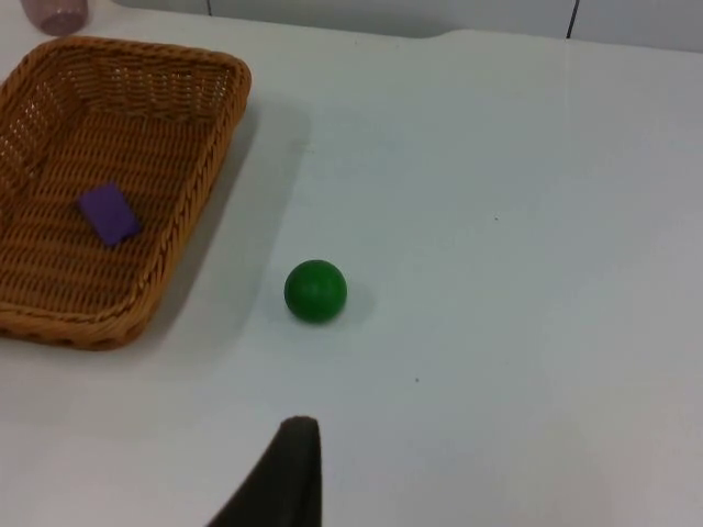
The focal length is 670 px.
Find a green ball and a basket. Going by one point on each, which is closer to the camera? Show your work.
Green ball: at (315, 286), depth: about 45.2 cm
Basket: at (135, 115), depth: about 61.3 cm
Comparison: 45.2 < 61.3
Closer: green ball
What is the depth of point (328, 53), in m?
0.708
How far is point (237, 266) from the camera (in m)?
0.510
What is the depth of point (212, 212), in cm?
54.8
